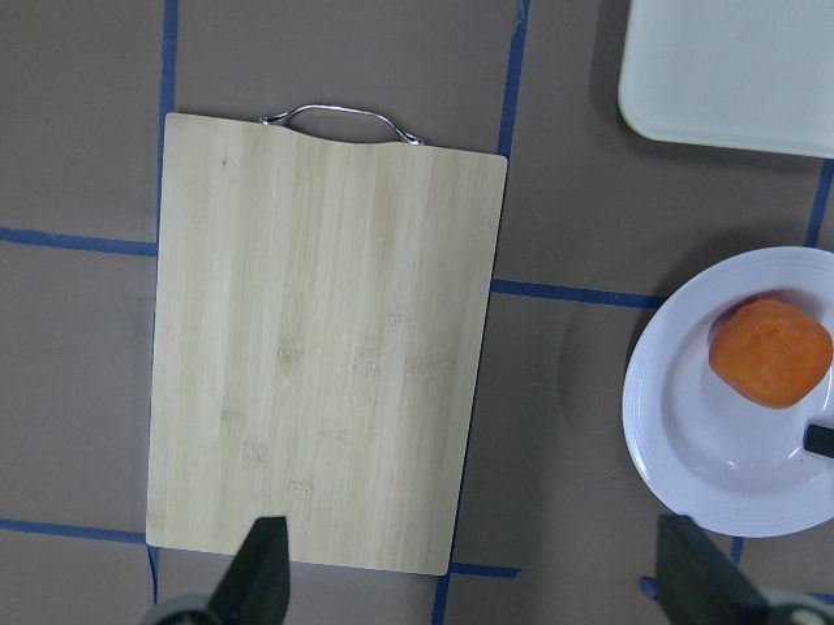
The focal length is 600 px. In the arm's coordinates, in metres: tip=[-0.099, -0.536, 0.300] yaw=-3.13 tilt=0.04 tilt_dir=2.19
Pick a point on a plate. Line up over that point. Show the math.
Plate: pixel (722, 458)
Going straight down, the gripper lands at: (429, 333)
Gap right in the picture ≈ 0.227 m
Gap up in the picture ≈ -0.106 m
Picture right, in the arm's axes = (cos(yaw), sin(yaw)) = (cos(-3.13), sin(-3.13)) = (-1.000, -0.012)
Picture up, in the arm's axes = (-sin(yaw), cos(yaw)) = (0.012, -1.000)
Move = gap right × picture right + gap up × picture up = 0.227 × (-1.000, -0.012) + (-0.106) × (0.012, -1.000) = (-0.228, 0.103) m
Goal = tip + move = (-0.099, -0.536) + (-0.228, 0.103) = (-0.327, -0.433) m
Length of the move = √((-0.228)² + 0.103²) = 0.250 m
Already lined up (within 0.02 m)? 0.250 ≥ 0.02, so no
